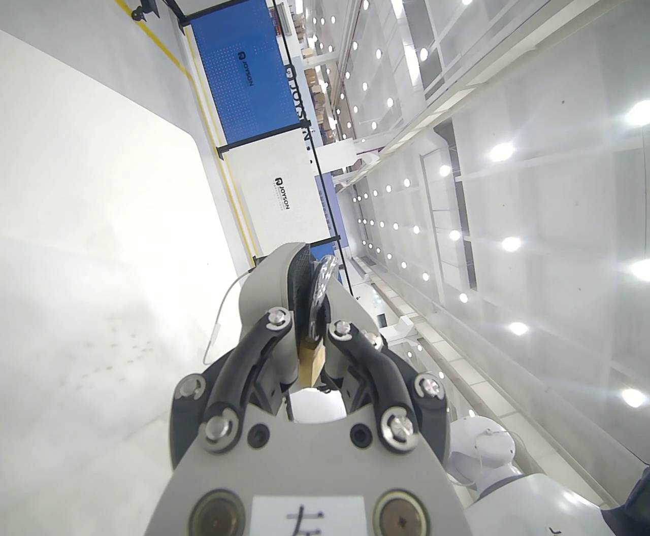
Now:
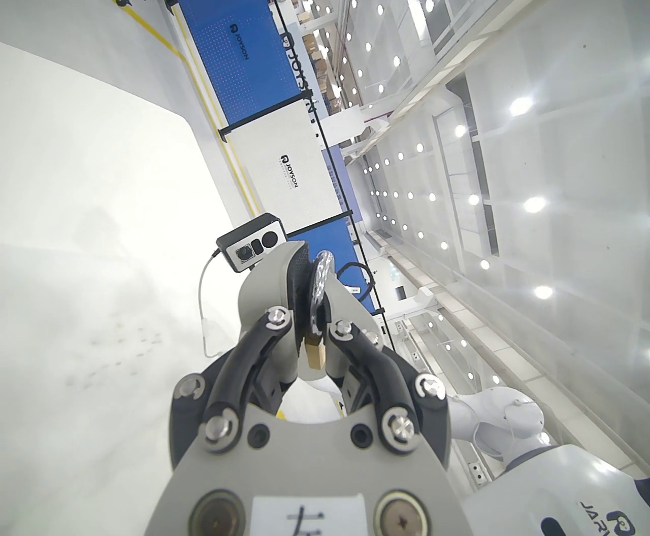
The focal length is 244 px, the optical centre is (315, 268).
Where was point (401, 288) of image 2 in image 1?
[382, 316]
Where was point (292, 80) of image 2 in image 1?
[292, 110]
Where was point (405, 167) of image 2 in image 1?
[392, 200]
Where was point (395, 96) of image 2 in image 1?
[386, 133]
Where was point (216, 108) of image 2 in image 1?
[216, 127]
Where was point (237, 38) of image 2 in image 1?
[244, 65]
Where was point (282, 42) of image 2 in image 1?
[285, 73]
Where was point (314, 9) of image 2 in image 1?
[318, 46]
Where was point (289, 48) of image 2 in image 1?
[292, 79]
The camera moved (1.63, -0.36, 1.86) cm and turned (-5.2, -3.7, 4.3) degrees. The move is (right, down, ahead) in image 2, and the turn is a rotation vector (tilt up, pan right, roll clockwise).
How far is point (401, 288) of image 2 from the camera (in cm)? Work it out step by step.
Same point in image 1: (382, 316)
Lens distortion: small
Without the rotation = (382, 316) rotated by (5.2, 3.7, -4.3) degrees = (401, 288)
Shift in x = 401 - 401 = 0 px, too small to triangulate
Estimated depth ~ 677.6 cm
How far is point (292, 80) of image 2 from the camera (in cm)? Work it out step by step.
Same point in image 1: (292, 110)
Lens distortion: small
Without the rotation = (292, 110) rotated by (5.2, 3.7, -4.3) degrees = (293, 79)
Shift in x = 293 - 292 = 1 px, too small to triangulate
Estimated depth ~ 263.3 cm
